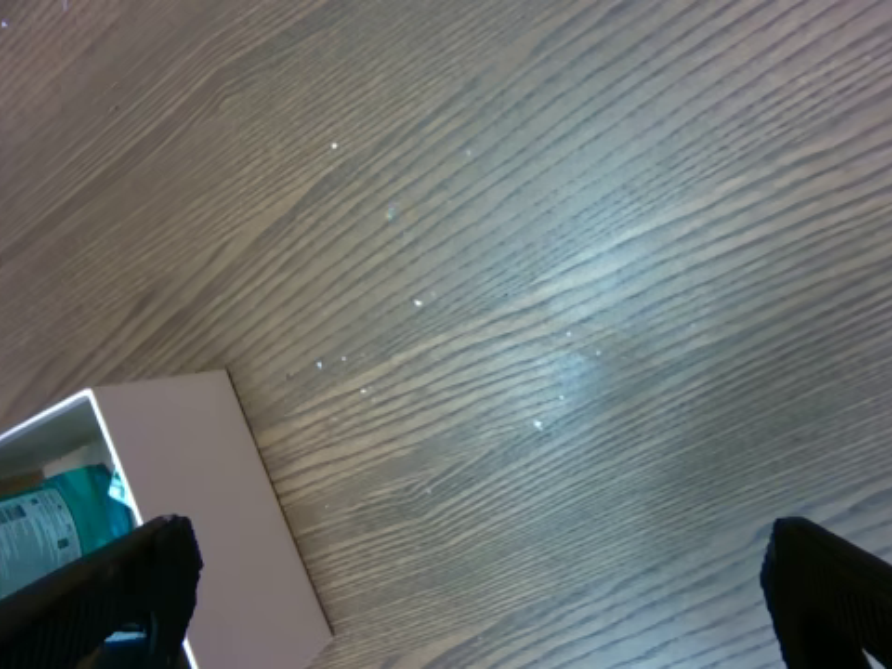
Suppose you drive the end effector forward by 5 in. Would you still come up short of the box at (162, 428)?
Yes
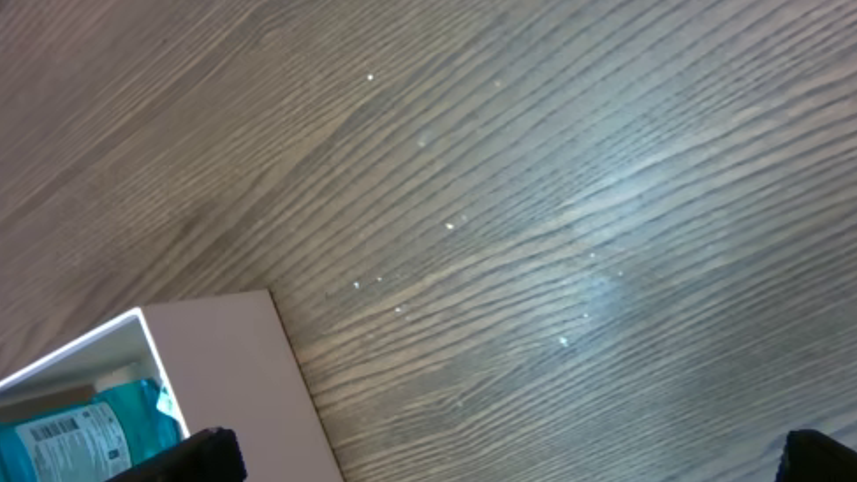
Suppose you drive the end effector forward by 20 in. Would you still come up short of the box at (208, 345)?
No
